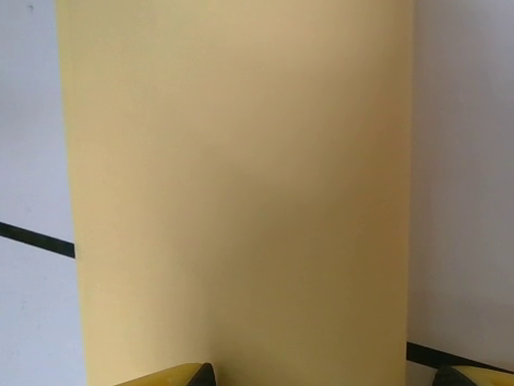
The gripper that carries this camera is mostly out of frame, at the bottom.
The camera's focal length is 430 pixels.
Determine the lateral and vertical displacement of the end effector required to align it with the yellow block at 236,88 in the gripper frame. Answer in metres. left: 0.017 metres and up: 0.060 metres
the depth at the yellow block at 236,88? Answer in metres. 0.075 metres
